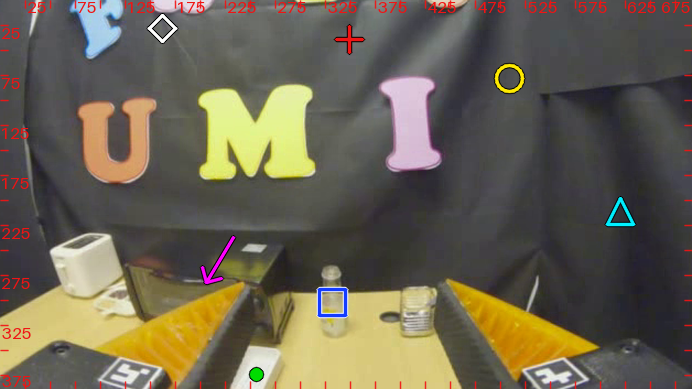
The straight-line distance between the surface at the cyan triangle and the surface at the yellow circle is 22 inches.
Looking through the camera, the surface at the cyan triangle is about 26 inches away.
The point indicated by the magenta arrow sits 25 inches from the camera.
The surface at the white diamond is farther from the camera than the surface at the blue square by 9 inches.
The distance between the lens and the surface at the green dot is 21 inches.
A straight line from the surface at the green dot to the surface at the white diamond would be 45 inches long.
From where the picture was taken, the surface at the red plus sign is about 38 inches away.
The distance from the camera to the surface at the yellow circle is 37 inches.
